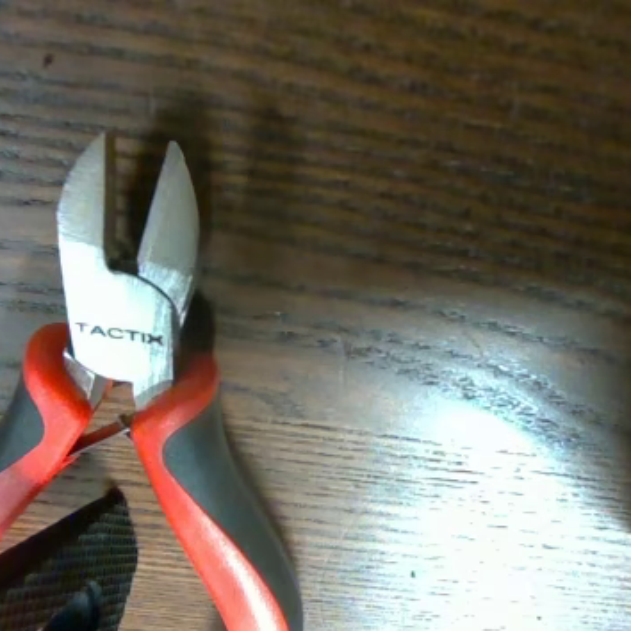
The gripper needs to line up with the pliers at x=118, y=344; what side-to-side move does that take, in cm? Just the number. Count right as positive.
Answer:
-3.3
